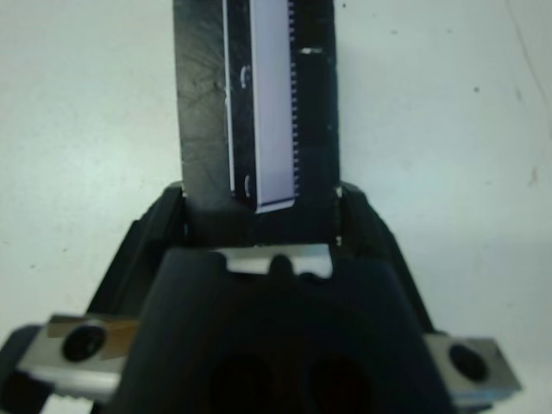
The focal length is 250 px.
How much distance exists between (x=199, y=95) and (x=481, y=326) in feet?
0.615

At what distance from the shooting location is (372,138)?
5.42 inches

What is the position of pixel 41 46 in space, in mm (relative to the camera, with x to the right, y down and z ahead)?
(-109, -80, 121)

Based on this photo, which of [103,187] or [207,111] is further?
[103,187]

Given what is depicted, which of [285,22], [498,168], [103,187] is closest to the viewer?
[285,22]

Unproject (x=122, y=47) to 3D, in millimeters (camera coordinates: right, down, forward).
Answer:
(-71, -81, 127)

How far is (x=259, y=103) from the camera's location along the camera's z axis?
96 millimetres

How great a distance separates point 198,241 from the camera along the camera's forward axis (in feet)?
0.322

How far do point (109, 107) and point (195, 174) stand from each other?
0.065 meters

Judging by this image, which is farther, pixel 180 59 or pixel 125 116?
pixel 125 116

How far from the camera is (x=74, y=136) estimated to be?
120mm

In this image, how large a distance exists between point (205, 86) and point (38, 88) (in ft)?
0.294

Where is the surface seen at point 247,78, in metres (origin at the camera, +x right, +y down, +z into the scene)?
(-0.006, -0.049, 0.095)

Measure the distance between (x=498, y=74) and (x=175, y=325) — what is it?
217mm

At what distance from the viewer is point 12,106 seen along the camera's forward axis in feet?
0.383

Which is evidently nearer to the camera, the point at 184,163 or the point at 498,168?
the point at 184,163

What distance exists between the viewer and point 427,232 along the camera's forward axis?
0.138m

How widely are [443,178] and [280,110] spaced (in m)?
0.107

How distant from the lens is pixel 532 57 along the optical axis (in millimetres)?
155

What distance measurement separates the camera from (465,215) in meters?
0.142

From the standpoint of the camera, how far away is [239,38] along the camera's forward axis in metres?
0.094

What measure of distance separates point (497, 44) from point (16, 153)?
27.4 centimetres

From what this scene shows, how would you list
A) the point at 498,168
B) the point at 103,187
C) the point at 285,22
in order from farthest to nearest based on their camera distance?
the point at 498,168 > the point at 103,187 > the point at 285,22
